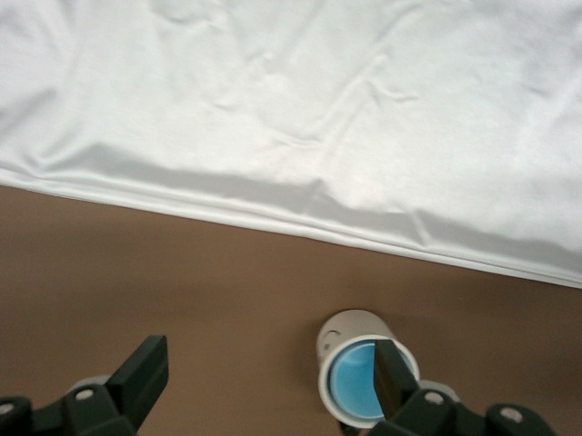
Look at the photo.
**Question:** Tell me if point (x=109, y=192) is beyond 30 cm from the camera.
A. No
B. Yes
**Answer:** B

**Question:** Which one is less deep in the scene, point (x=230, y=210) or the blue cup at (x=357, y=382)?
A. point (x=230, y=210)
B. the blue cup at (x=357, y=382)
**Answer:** B

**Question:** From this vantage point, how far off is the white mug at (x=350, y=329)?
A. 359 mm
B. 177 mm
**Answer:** A

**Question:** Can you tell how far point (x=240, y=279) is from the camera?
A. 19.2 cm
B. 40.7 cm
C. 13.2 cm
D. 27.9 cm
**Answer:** B

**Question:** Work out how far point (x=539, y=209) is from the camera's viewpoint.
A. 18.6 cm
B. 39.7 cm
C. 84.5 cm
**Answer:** B

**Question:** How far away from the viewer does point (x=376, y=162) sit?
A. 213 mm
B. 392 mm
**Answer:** B

